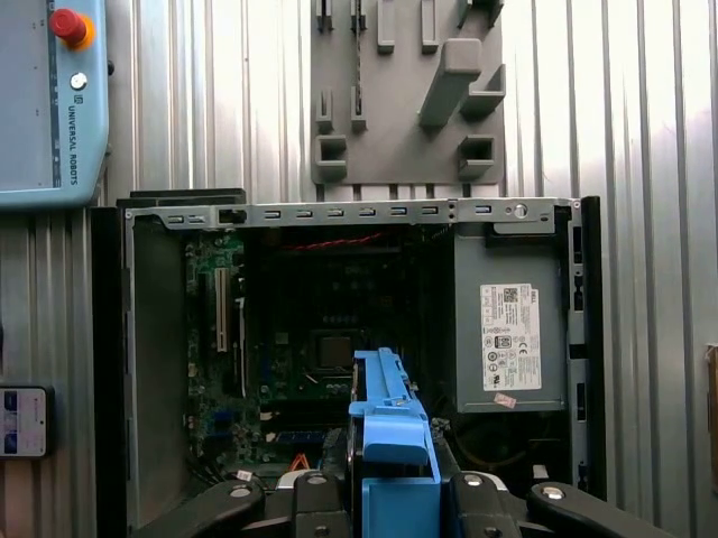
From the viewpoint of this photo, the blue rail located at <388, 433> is 12.4cm away.
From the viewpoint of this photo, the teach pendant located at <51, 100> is 44.8cm away.
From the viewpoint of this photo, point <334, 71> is 47.6cm away.
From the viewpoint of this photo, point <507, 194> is 48.1cm away.
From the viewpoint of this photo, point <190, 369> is 46.2cm away.
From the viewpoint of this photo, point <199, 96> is 48.3cm away.
